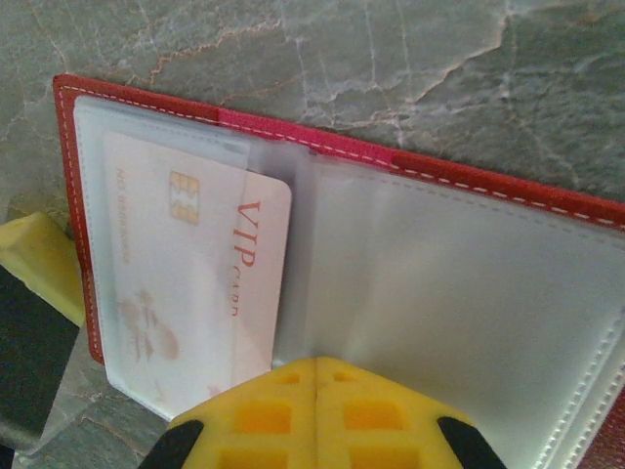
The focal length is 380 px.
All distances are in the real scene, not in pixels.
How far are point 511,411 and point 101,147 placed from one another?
0.399ft

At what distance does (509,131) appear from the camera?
6.3 cm

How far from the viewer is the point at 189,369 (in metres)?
0.12

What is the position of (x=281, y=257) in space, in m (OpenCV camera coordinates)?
(-0.008, 0.006, 0.088)

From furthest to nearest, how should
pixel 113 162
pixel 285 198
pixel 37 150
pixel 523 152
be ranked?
pixel 37 150 → pixel 113 162 → pixel 285 198 → pixel 523 152

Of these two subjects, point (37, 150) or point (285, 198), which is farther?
point (37, 150)

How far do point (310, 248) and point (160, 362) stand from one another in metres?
0.07

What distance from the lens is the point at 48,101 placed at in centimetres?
12.2

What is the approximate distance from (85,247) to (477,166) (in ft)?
0.40

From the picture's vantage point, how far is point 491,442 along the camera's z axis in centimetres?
8.1

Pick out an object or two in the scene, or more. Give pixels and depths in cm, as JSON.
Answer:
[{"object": "red card holder", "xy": [439, 168], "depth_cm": 6.9}, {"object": "pale credit card", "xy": [195, 263], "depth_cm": 10.2}]

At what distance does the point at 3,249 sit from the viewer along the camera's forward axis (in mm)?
104

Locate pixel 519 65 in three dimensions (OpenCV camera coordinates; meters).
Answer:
(0.032, -0.026, 0.060)

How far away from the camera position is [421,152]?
0.07m

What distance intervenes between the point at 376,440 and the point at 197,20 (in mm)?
92

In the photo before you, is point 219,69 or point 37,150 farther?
point 37,150

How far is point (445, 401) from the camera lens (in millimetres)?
83

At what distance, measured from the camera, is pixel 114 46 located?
3.96 inches
